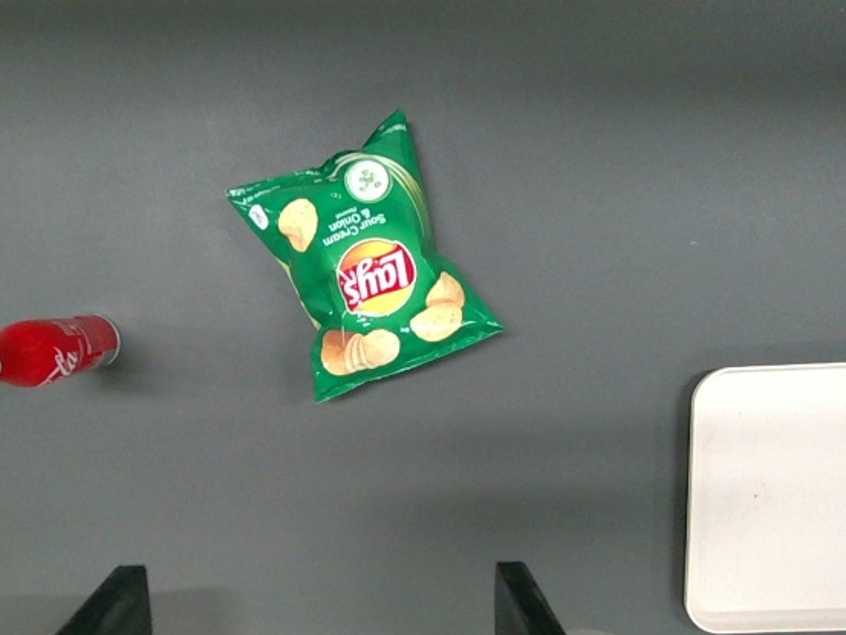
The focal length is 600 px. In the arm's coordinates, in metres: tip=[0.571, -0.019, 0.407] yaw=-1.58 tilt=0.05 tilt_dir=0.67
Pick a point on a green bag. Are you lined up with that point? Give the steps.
Green bag: pixel (344, 222)
Going straight down, the gripper lands at: (359, 381)
Offset right in the image ≈ -0.009 m
Offset up in the image ≈ 0.137 m
Image right, in the arm's axes = (cos(yaw), sin(yaw)) = (cos(-1.58), sin(-1.58)) = (-0.009, -1.000)
Image up, in the arm's axes = (-sin(yaw), cos(yaw)) = (1.000, -0.009)
Move = offset right × image right + offset up × image up = -0.009 × (-0.009, -1.000) + 0.137 × (1.000, -0.009) = (0.137, 0.008) m
New position = tip + move = (0.571, -0.019) + (0.137, 0.008) = (0.708, -0.011) m
Distance to move = √(0.137² + 0.008²) = 0.137 m
Lined up (within 0.02 m)? 0.137 ≥ 0.02, so no
